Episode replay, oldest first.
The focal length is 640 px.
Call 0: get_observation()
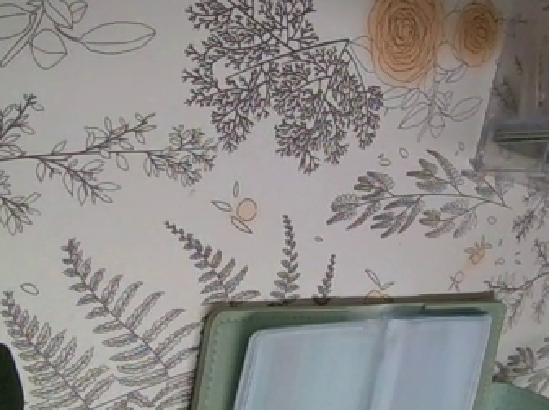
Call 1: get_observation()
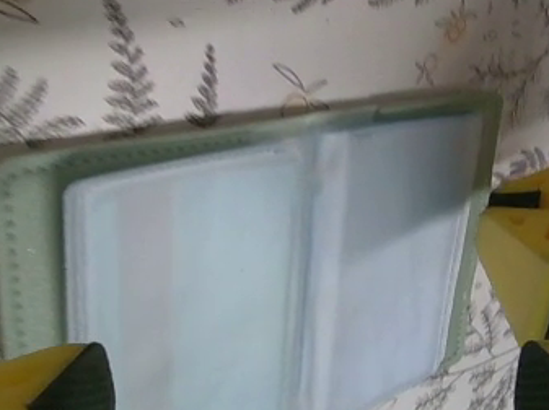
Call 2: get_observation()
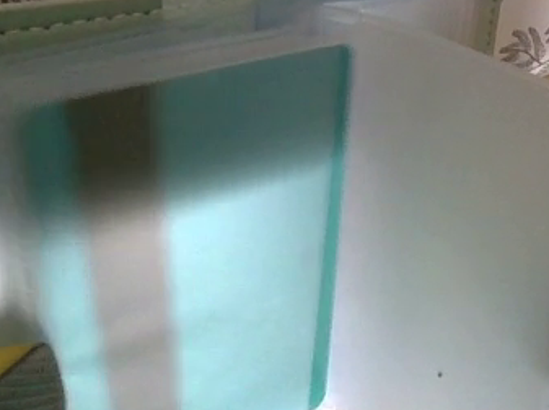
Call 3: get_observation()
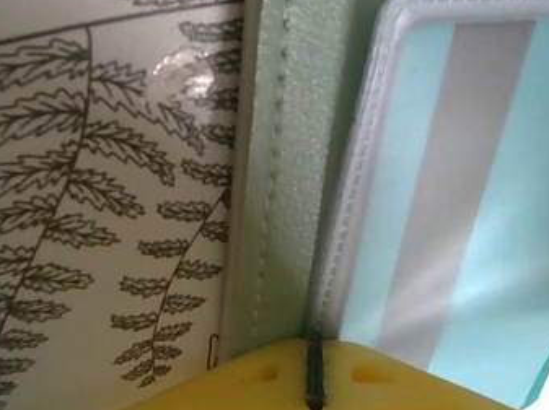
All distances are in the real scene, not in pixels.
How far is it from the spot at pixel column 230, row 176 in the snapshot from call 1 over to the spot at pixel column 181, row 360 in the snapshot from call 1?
~46 millimeters.
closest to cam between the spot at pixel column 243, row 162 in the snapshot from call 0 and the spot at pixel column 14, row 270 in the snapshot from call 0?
The spot at pixel column 14, row 270 in the snapshot from call 0.
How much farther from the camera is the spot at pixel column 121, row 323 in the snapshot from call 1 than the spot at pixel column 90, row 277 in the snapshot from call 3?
70 millimeters.
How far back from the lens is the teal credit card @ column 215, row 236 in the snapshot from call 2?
~107 millimeters.
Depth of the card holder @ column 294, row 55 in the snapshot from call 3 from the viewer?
~66 millimeters.
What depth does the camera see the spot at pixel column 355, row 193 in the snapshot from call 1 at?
~176 millimeters.
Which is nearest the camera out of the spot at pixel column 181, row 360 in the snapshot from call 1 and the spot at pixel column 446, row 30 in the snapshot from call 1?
The spot at pixel column 181, row 360 in the snapshot from call 1.
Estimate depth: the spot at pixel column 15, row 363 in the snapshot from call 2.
~87 millimeters.
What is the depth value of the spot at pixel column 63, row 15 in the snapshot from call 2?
~91 millimeters.
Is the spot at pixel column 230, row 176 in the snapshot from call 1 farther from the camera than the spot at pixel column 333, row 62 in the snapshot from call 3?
Yes.
